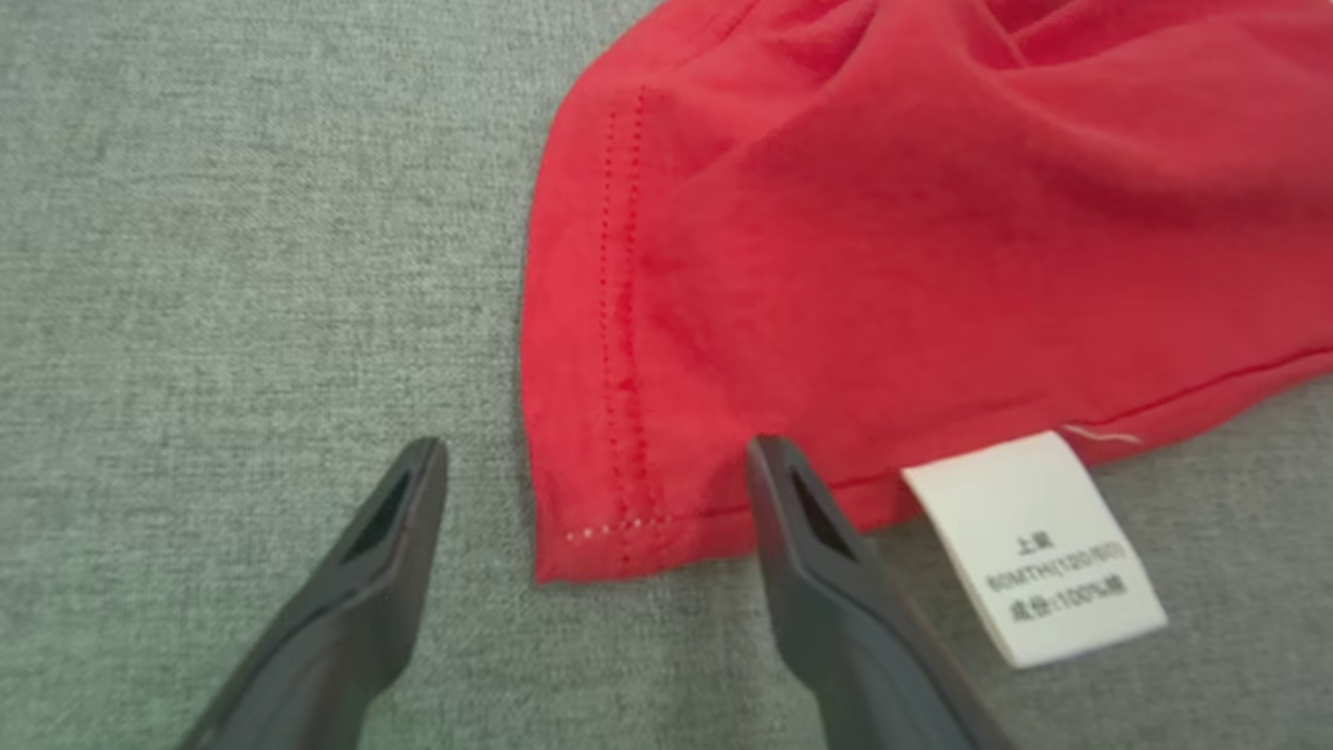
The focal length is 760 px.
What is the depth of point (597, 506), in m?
0.102
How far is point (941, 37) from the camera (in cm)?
12.1
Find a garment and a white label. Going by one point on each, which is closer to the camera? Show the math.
Garment: at (1085, 147), depth ≈ 12.3 cm
White label: at (1037, 543), depth ≈ 10.0 cm
Comparison: 10.0 < 12.3
Answer: white label
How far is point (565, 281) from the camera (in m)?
0.117
